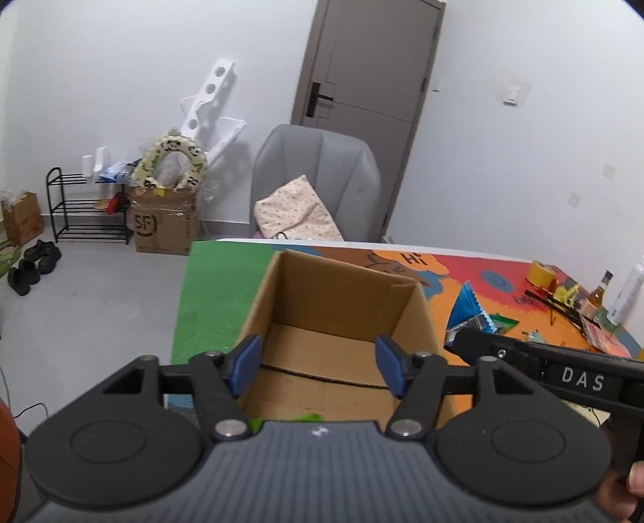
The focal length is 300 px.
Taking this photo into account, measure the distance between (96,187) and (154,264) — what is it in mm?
749

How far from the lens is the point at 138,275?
1.453m

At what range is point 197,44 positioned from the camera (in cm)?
129.9

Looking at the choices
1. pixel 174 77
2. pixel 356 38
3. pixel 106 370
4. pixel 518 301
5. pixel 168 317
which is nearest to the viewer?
pixel 518 301

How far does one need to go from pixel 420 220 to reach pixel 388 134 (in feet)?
2.108

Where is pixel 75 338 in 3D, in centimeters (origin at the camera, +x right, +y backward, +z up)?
(-108.8, -98.8, -30.9)

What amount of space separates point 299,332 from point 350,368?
0.075 meters

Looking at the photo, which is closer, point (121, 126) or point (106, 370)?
point (106, 370)

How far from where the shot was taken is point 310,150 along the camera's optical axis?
1.065 m

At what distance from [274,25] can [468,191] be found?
149.7 centimetres

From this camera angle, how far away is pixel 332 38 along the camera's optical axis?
4.798 feet

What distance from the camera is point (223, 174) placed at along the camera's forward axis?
1.803 metres

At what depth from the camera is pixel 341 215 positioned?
1123 millimetres

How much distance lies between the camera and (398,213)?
84.32 inches

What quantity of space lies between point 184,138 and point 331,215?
0.883 m

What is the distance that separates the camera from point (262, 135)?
68.14 inches

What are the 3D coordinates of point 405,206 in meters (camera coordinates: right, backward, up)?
(0.617, -2.041, 0.451)

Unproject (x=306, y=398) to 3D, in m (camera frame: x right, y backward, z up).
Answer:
(-0.012, -0.273, -0.125)

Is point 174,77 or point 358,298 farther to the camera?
point 174,77

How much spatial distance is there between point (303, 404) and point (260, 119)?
179.6 centimetres

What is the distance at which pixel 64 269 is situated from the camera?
4.318 feet

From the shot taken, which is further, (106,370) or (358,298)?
(106,370)

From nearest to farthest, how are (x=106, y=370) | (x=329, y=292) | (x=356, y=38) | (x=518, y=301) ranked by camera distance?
(x=329, y=292), (x=518, y=301), (x=106, y=370), (x=356, y=38)
